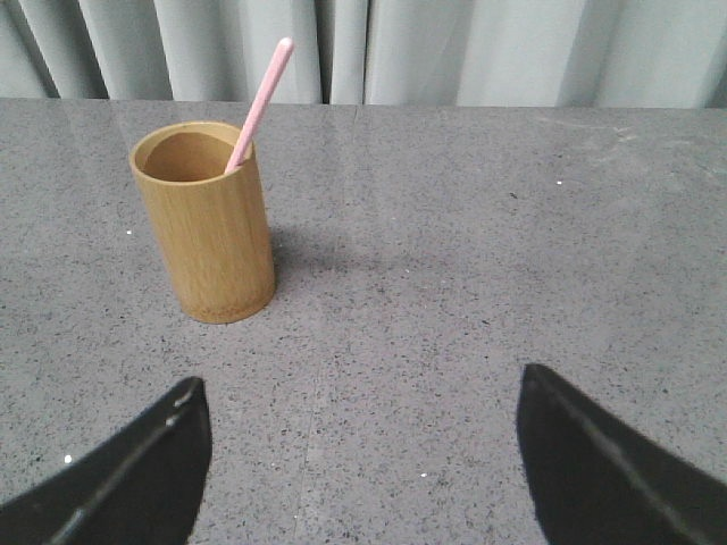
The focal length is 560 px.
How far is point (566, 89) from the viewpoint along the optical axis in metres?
0.676

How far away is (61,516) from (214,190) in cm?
29.0

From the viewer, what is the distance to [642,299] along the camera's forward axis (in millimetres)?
440

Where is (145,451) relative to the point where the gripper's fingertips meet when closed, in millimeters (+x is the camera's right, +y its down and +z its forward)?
(-35, -3, -33)

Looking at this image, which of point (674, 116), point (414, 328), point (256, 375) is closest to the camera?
point (256, 375)

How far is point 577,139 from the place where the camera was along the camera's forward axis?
2.047 feet

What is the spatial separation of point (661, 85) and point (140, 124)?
62.0 cm

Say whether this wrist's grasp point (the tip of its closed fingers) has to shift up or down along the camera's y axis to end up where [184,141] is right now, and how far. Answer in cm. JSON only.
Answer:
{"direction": "up", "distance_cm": 11.5}

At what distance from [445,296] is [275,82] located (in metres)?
0.221

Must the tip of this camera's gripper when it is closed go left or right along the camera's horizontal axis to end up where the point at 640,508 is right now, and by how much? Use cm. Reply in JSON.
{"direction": "right", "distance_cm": 3.1}

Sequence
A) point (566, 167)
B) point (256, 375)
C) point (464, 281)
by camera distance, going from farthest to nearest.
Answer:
point (566, 167) → point (464, 281) → point (256, 375)

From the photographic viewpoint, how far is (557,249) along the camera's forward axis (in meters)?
0.486

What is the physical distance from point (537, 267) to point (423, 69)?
1.074ft

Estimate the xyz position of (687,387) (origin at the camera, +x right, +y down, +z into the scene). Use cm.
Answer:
(22.0, 8.6, 37.8)

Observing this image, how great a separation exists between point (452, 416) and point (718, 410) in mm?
172

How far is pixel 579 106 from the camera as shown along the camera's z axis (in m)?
0.707

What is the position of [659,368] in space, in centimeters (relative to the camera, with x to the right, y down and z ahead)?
(20.7, 7.5, 39.0)

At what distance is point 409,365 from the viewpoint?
395 millimetres

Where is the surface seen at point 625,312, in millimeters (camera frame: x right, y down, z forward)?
(203, 41, 430)

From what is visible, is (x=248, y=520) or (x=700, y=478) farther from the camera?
(x=248, y=520)

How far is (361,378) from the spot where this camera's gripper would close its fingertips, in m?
0.275

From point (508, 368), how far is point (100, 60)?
60.6cm

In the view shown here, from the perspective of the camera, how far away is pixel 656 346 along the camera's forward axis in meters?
0.405

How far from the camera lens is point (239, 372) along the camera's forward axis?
0.391 metres

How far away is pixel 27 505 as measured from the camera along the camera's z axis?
0.070 meters

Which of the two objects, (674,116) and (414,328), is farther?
(674,116)

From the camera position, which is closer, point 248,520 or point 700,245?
point 248,520
